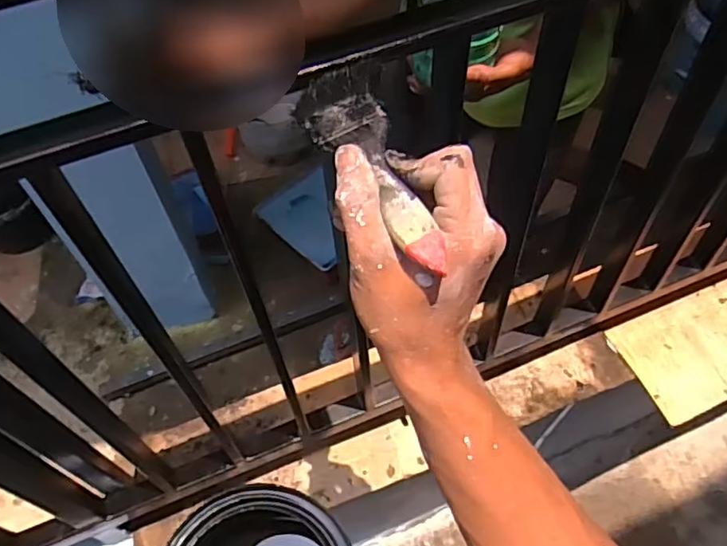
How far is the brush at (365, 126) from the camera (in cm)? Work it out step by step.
Opposite edges: (359, 62), (441, 277)
Physical size across the line of sight ≈ 13.2 cm
Size in pixels = sqrt((441 - 359)^2 + (277 - 62)^2) = 230 px
Focal length ≈ 590 px
Depth = focal length * physical size / size in pixels = 590 * 13.2 / 230 = 33.9 cm
